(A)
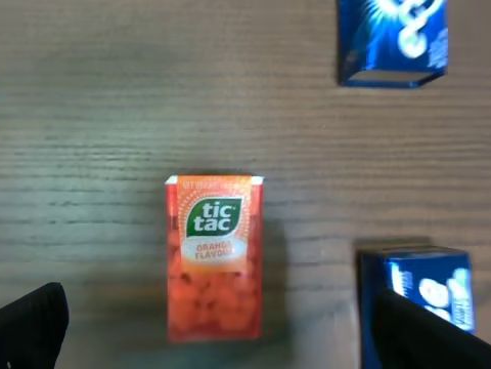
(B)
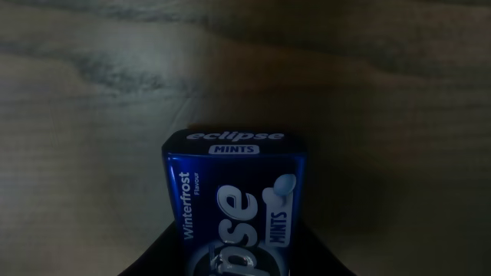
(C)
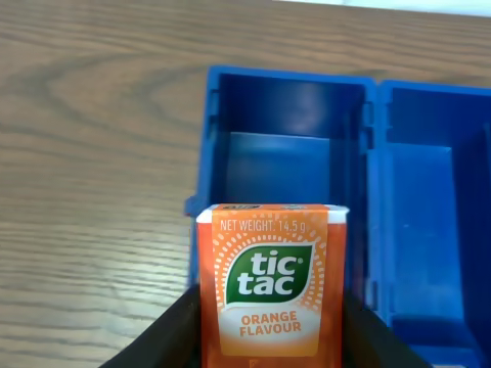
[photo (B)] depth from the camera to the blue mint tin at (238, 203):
7 cm
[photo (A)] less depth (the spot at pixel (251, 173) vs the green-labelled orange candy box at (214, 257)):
The green-labelled orange candy box at (214, 257)
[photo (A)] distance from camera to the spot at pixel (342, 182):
16 cm
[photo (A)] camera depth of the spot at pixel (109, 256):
13 cm
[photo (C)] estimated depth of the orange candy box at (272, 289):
8 cm
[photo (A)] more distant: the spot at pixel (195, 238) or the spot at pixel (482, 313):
The spot at pixel (482, 313)
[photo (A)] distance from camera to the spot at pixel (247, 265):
13 cm
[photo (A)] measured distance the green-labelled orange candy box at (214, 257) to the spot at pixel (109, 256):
5 cm
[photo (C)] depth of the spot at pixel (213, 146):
19 cm
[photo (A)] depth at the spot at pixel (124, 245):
13 cm
